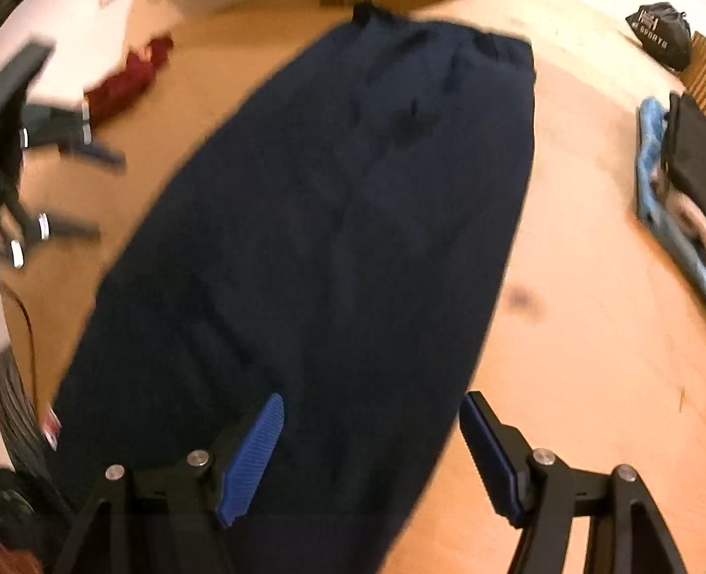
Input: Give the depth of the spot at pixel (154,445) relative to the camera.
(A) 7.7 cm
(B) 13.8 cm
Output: B
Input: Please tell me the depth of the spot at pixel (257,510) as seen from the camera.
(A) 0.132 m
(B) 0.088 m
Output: A
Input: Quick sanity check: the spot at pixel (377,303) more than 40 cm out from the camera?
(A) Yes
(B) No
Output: B
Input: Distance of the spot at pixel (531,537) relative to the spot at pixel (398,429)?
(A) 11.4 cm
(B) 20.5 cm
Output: A
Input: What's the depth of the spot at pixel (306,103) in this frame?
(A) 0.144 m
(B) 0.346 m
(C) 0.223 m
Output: C
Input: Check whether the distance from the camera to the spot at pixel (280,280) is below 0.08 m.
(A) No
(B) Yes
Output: A
